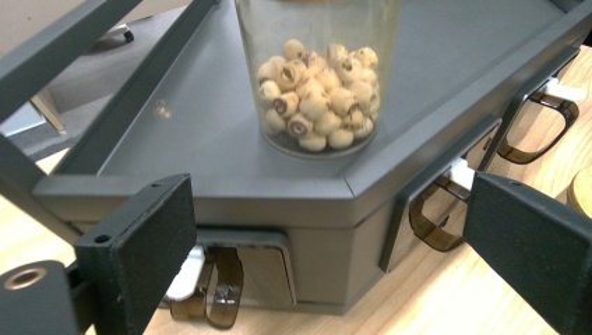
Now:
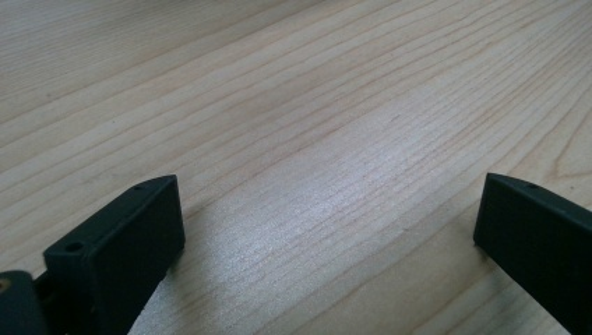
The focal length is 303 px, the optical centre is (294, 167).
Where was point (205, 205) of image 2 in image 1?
out of view
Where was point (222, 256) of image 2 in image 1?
out of view
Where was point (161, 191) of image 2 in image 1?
on the gripper
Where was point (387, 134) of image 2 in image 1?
out of view
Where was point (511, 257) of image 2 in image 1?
on the gripper
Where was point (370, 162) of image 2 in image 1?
out of view
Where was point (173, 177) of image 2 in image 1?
on the gripper
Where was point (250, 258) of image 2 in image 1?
out of view
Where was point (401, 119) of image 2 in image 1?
out of view
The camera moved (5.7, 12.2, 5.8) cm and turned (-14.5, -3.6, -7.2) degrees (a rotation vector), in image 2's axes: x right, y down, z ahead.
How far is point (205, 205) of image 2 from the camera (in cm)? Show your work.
Match in image 1: out of view, so can't triangulate
Depth by eye ~ 13.1 cm
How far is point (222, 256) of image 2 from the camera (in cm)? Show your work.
Match in image 1: out of view, so can't triangulate
Depth by eye ~ 12.1 cm
